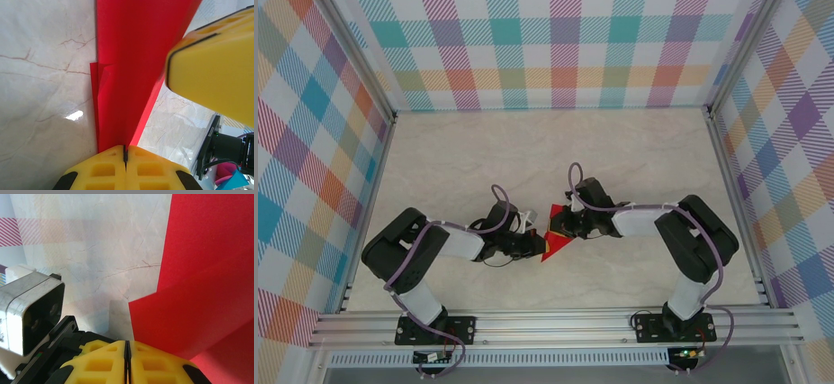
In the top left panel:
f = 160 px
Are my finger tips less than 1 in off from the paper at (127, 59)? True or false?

False

